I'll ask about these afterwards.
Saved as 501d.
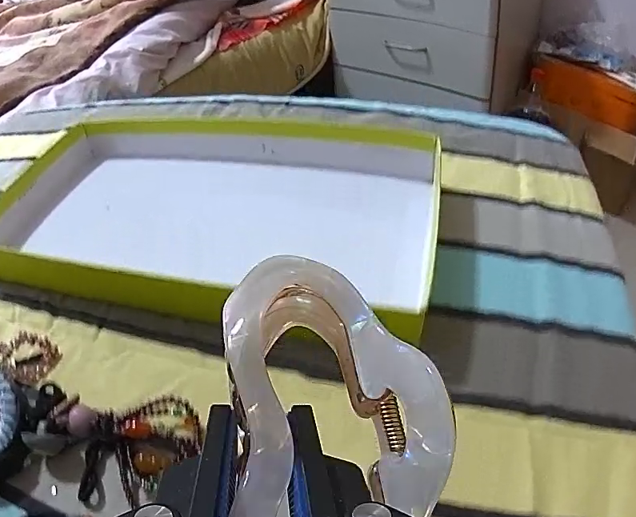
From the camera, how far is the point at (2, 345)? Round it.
Looks like 22 centimeters.
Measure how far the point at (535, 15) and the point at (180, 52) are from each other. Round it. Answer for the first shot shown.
They're about 87 centimeters apart.
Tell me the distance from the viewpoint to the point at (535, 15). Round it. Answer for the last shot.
That's 106 centimeters.
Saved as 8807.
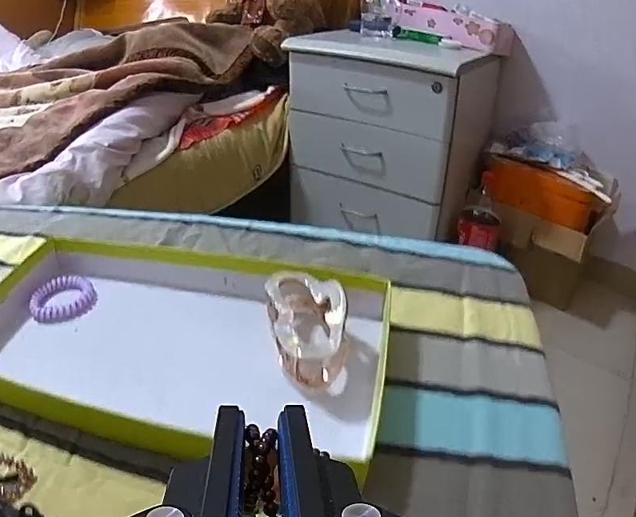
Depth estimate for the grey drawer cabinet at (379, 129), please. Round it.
103 centimeters, roughly.
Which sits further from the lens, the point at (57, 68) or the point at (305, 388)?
The farther one is the point at (57, 68).
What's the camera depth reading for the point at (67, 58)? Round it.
128 centimeters, roughly.
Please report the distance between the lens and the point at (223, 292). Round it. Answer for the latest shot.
36 centimeters, roughly.
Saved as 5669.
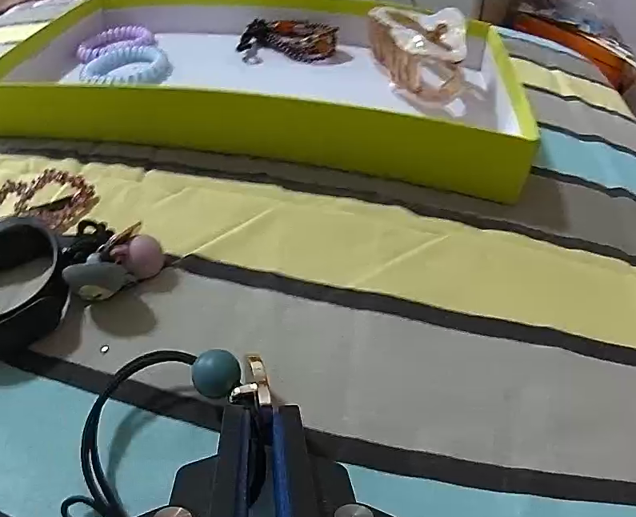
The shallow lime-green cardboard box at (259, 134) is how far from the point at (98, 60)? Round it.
They're about 14 centimeters apart.
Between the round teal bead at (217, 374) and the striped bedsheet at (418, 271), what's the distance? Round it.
They're about 8 centimeters apart.
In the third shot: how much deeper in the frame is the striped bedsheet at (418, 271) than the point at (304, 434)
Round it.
Roughly 7 centimeters farther from the camera.
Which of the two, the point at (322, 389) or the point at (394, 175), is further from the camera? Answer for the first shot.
The point at (394, 175) is farther.
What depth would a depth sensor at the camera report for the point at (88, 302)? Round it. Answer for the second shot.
I'd estimate 34 centimeters.
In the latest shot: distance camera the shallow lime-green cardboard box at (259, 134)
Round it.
Roughly 20 centimeters.
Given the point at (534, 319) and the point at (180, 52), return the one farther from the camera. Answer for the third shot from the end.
Probably the point at (180, 52).
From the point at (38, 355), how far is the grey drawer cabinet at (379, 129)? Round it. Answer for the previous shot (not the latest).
87 centimeters
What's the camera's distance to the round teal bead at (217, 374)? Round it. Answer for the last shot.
It's roughly 12 centimeters from the lens.
